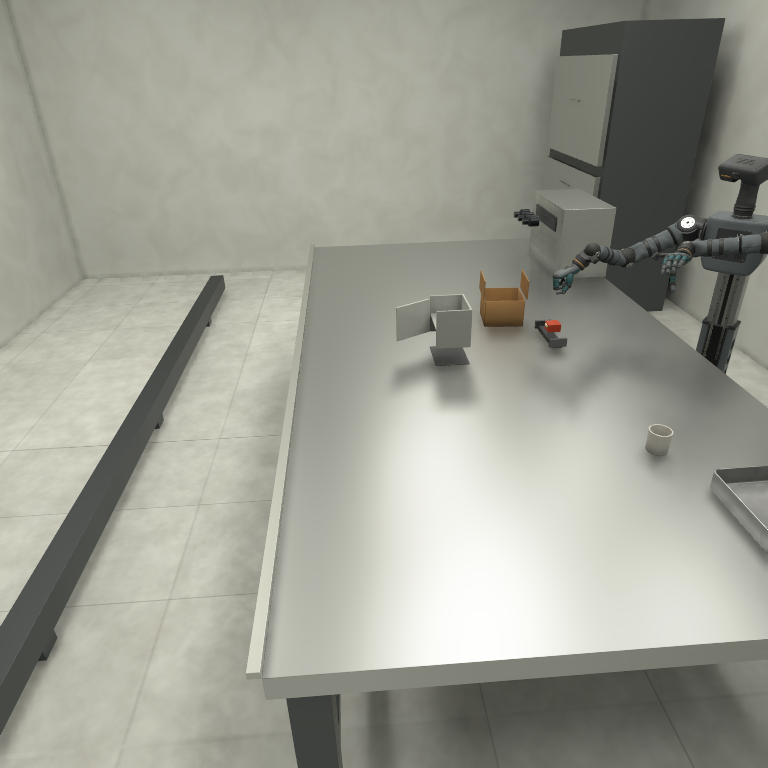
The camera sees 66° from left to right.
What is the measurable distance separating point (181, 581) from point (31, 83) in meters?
5.138

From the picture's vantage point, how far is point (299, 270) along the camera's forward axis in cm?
631.9

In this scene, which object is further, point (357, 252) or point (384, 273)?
point (357, 252)

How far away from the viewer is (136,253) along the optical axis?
615.0cm

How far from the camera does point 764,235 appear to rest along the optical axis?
6.810 feet

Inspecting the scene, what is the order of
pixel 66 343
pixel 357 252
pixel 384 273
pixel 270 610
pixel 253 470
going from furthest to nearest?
pixel 66 343, pixel 357 252, pixel 384 273, pixel 253 470, pixel 270 610

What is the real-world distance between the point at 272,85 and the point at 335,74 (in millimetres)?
599

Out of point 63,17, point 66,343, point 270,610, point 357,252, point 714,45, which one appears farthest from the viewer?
point 63,17

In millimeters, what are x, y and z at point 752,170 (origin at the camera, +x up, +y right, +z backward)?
(793, 1368, -2178)

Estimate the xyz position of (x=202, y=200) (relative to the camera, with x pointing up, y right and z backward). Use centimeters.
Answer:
(185.9, -183.9, -594.3)

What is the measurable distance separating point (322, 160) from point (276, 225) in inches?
32.01

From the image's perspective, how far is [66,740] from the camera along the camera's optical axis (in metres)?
1.937

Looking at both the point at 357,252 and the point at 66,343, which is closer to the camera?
the point at 357,252

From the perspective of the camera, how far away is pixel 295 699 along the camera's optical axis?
1.303 meters

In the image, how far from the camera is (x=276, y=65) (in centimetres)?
542.0

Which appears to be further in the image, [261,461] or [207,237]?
[207,237]

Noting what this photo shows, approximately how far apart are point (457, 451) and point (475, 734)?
938 millimetres

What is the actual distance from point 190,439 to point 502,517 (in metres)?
2.407

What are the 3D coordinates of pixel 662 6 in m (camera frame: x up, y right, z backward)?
(3.298, 2.433, -5.125)

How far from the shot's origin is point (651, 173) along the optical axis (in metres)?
4.500

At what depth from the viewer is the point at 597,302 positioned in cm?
295.8

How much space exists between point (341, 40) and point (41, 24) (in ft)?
8.612

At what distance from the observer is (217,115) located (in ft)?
18.319
